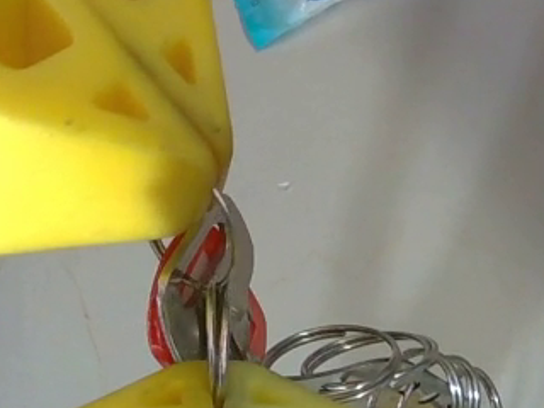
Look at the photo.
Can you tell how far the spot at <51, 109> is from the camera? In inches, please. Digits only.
2.6
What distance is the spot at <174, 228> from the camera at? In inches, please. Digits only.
3.2
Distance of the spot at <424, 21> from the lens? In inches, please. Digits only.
14.4
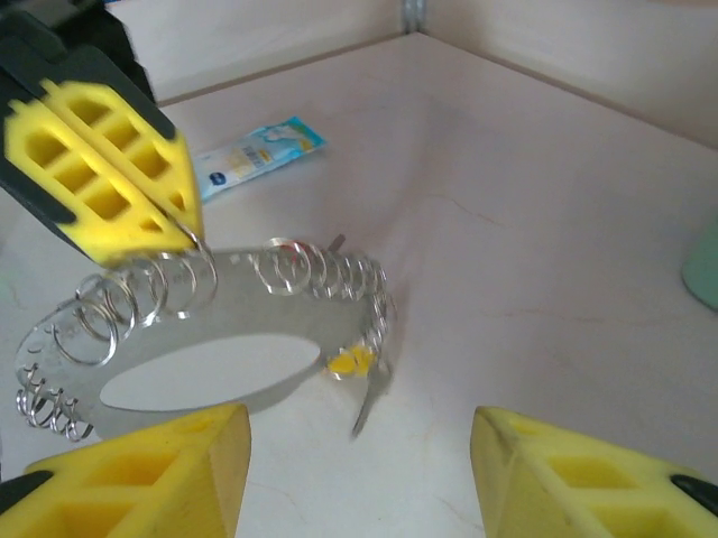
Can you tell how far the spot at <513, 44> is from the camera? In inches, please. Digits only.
26.8
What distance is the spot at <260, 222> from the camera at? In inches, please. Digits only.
17.1
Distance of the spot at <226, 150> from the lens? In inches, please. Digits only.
20.0
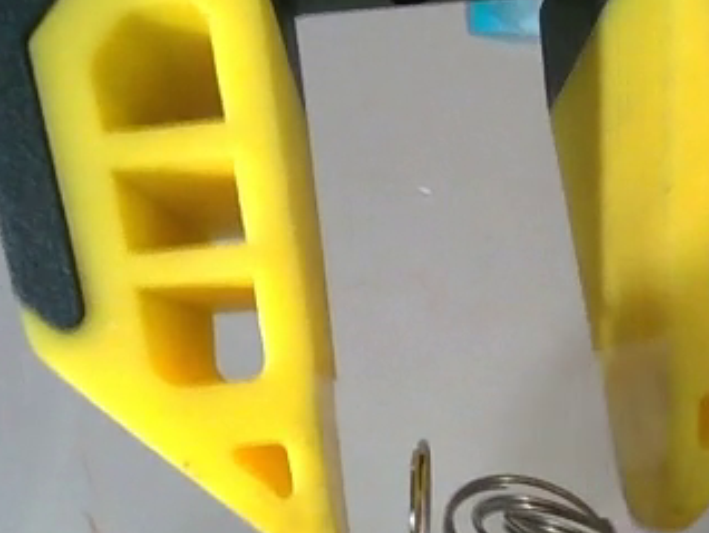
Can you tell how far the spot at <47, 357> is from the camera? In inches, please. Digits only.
3.2
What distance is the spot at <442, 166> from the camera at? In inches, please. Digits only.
14.4
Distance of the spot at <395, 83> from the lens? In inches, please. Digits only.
15.2
